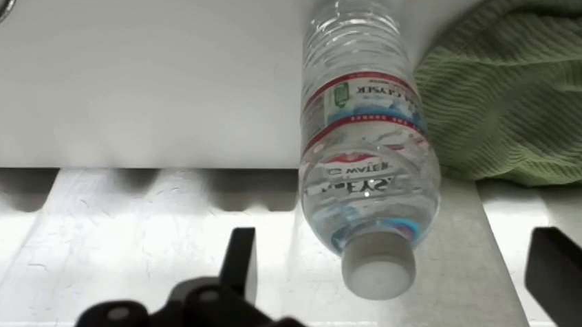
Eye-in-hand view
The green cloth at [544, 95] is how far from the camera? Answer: approximately 13.0 inches
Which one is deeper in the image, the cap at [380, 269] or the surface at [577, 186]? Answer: the surface at [577, 186]
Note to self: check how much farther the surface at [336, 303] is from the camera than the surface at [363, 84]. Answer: approximately 3.9 inches
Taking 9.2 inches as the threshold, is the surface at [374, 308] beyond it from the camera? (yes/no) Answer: yes
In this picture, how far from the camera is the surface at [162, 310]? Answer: approximately 4.6 inches
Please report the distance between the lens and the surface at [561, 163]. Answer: approximately 13.8 inches
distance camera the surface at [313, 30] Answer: approximately 12.1 inches
